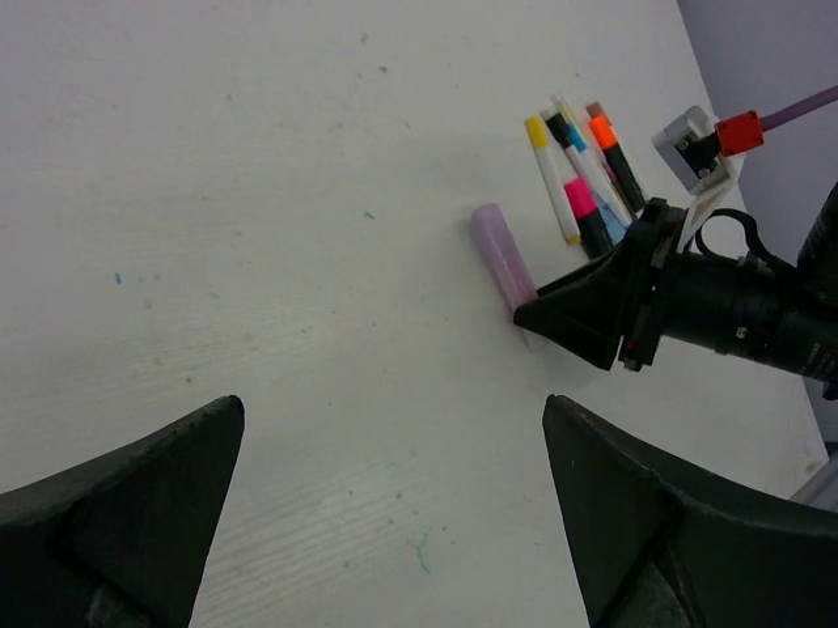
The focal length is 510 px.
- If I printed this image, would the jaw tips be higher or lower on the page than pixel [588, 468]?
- higher
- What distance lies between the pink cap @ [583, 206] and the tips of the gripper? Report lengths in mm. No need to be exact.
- 369 millimetres
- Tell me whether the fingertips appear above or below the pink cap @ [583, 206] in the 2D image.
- below
